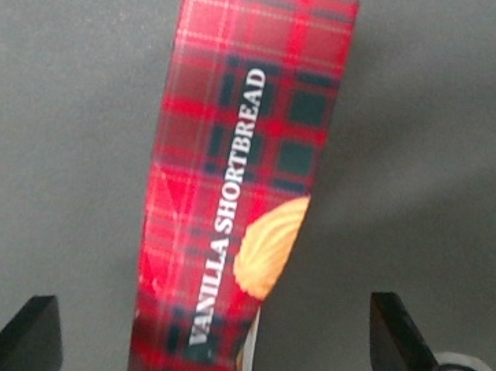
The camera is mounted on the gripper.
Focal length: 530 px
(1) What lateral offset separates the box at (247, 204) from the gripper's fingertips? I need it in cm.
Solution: Close to 1.1 cm right.
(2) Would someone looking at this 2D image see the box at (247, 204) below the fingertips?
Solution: No.
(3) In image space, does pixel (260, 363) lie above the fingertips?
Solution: No.
